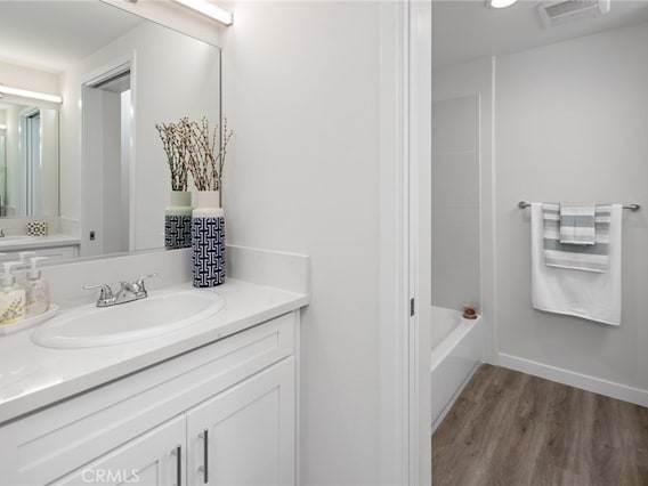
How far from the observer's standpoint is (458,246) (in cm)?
280

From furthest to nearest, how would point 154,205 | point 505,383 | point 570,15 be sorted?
point 505,383
point 570,15
point 154,205

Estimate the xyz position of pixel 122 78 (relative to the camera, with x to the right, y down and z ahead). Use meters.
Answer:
(-0.75, -0.61, 1.36)

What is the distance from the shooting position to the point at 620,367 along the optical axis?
7.38ft

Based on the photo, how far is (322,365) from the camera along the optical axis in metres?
1.26

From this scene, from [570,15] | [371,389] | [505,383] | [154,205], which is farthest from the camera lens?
[505,383]

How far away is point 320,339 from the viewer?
1.27 meters

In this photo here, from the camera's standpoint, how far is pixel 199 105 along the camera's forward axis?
5.02 feet

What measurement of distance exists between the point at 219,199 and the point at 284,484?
109cm

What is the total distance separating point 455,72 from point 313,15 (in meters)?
1.87

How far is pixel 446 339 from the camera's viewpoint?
2356mm

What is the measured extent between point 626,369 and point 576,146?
4.64ft

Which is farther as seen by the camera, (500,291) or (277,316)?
(500,291)

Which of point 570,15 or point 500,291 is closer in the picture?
point 570,15

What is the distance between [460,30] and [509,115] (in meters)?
0.71

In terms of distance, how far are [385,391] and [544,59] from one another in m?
2.45

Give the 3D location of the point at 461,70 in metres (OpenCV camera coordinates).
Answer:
(1.02, -1.28, 2.69)

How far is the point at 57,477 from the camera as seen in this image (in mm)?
712

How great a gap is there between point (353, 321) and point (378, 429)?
334 millimetres

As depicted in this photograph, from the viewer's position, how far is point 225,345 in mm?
1025

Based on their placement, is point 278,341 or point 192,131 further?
point 192,131

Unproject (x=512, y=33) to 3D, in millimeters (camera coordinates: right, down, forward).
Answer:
(1161, -1287, 2231)

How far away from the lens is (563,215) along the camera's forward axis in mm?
2302
